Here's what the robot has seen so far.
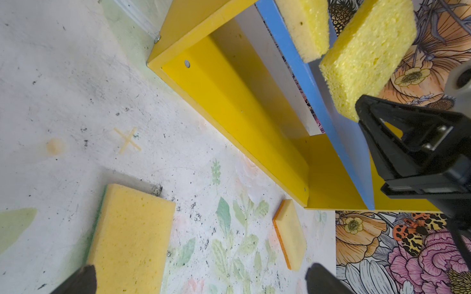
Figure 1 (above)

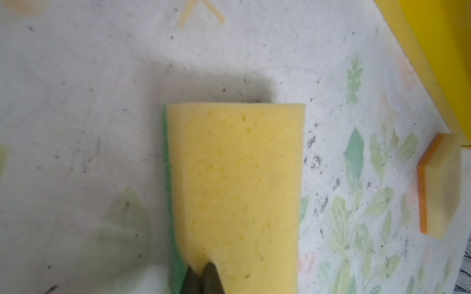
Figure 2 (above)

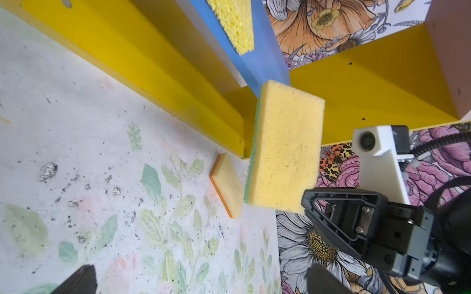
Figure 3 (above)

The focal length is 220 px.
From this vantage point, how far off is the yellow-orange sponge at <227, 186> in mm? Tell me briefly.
Looks like 438 millimetres.

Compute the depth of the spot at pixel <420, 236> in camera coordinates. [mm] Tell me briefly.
Looks like 220 millimetres.

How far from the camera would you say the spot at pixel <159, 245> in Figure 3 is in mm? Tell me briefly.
That's 266 millimetres.

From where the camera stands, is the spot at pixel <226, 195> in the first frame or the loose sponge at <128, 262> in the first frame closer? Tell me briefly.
That's the loose sponge at <128, 262> in the first frame.

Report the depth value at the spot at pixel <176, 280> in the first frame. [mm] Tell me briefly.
Approximately 227 millimetres.

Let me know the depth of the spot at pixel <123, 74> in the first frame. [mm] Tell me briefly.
It's 210 millimetres away.

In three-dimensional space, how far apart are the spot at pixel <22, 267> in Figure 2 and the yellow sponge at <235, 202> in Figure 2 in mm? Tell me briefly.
Somewhere around 82 millimetres.

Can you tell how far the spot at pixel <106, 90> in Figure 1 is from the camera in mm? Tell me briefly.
The spot at pixel <106, 90> in Figure 1 sits about 192 millimetres away.

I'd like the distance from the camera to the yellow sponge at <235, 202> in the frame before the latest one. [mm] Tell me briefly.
I'd estimate 96 millimetres.

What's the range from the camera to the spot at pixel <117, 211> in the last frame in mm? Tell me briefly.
About 218 millimetres from the camera.

